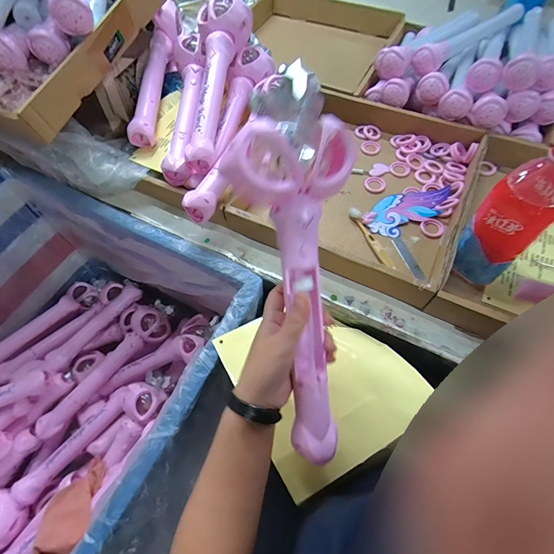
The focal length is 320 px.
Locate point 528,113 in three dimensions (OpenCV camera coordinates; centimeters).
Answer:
(47.9, -31.0, 60.4)

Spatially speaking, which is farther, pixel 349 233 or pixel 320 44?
pixel 320 44

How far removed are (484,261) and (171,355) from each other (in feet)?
2.01

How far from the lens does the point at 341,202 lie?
585 mm

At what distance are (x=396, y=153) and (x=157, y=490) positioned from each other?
0.69 meters

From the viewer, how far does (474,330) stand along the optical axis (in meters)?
0.45

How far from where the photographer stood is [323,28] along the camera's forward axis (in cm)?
87.3

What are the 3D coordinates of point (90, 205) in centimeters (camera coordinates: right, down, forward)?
(-33.8, -12.9, 57.6)

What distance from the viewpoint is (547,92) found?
0.59m

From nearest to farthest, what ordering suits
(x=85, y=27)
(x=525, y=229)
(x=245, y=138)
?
(x=245, y=138), (x=525, y=229), (x=85, y=27)

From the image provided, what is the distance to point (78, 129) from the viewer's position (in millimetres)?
562

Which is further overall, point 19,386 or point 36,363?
point 36,363

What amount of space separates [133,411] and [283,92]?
2.121 ft

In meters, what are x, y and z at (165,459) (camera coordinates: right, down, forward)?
(-0.136, 0.222, 0.388)

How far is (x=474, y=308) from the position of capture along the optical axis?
418mm

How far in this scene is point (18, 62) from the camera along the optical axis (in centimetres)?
46.9

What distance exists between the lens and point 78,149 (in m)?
0.54

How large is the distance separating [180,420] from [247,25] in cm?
67.7

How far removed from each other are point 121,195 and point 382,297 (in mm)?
516

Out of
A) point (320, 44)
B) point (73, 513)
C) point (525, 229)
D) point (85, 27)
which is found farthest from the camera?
point (320, 44)

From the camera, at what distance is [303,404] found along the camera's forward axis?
1.054 ft

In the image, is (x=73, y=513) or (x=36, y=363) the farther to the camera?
(x=36, y=363)

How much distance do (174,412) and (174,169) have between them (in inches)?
14.62
